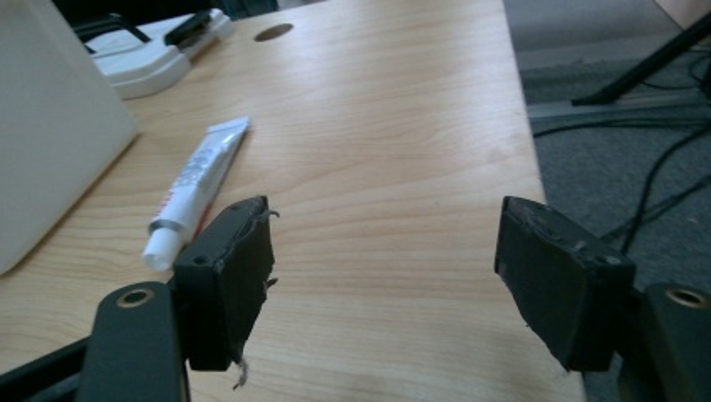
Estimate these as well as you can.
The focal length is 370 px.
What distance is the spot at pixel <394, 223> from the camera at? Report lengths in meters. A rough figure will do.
The distance from the camera to the spot at pixel <394, 223> is 0.17 m.
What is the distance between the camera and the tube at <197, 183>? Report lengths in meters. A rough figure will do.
The range from the camera to the tube at <197, 183> is 0.20 m.
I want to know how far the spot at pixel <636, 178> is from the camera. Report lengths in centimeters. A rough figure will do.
Relative to the camera, the spot at pixel <636, 178> sits at a depth of 87 cm.
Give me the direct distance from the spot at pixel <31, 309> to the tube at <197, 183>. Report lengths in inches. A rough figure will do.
The distance of the spot at pixel <31, 309> from the tube at <197, 183> is about 4 in.
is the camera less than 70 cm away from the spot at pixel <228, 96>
yep
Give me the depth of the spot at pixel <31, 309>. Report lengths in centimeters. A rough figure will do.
The spot at pixel <31, 309> lies at roughly 19 cm from the camera.
